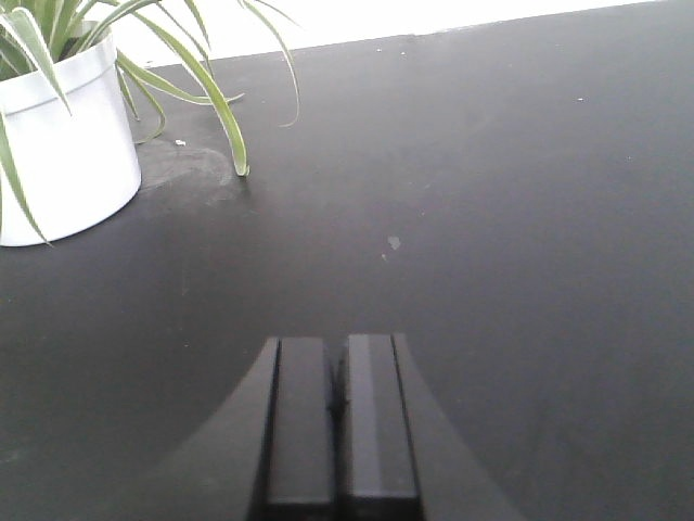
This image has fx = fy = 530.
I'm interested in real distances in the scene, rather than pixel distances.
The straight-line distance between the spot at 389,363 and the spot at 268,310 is 23.3 cm.
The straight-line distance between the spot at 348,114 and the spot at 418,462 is 50.5 cm.
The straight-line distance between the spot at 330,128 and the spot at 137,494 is 48.8 cm.
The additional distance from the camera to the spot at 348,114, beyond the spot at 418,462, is 47.8 cm.
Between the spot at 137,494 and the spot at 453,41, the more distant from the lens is the spot at 453,41.
